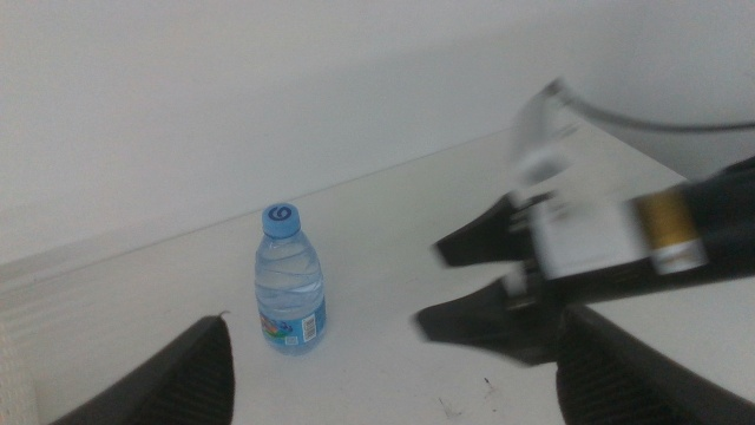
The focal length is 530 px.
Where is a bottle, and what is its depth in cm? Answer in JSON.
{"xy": [289, 289], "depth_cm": 47.4}
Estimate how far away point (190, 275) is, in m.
0.621
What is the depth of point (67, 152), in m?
0.547
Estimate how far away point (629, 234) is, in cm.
27.0
